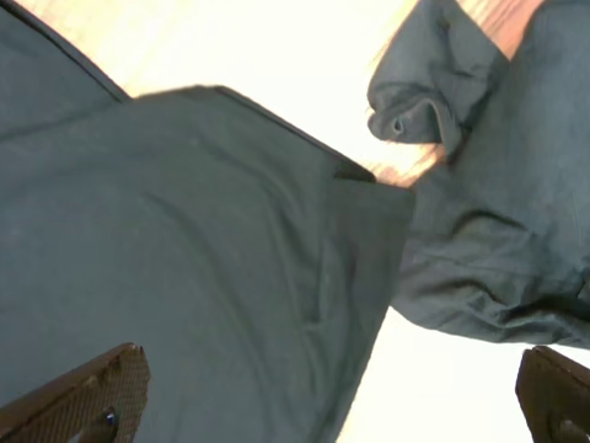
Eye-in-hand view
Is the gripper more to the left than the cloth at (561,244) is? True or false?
true
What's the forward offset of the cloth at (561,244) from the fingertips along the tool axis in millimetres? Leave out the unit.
179
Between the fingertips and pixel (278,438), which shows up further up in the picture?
the fingertips
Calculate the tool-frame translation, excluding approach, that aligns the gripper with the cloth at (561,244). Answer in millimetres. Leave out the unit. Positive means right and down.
162, 62
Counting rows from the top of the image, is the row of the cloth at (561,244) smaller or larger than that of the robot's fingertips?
smaller
